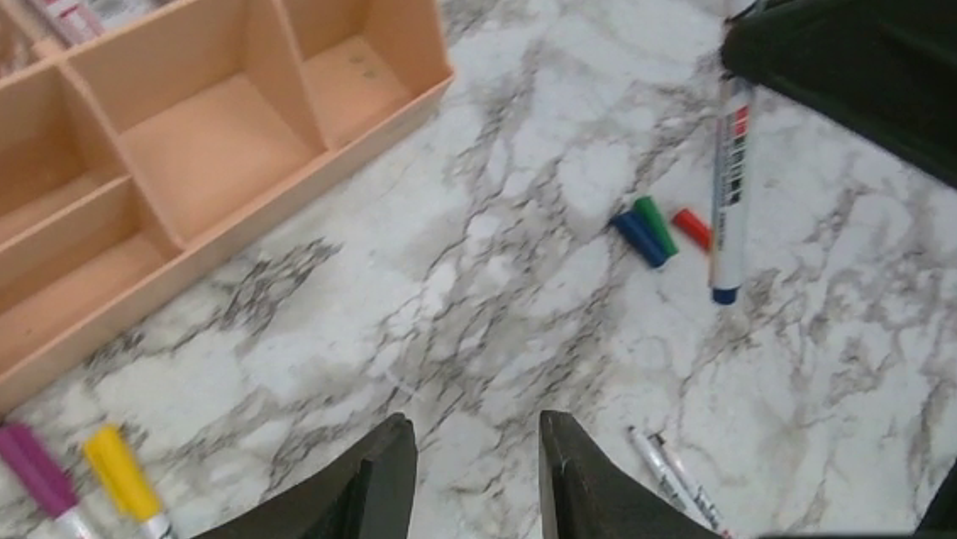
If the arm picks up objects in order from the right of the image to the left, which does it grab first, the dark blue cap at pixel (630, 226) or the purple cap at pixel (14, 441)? The dark blue cap
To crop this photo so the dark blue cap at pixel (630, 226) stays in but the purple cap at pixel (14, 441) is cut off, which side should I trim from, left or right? Left
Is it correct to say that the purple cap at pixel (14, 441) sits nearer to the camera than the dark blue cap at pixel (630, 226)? Yes
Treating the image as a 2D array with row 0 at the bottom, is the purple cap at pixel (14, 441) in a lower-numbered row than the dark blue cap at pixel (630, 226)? Yes
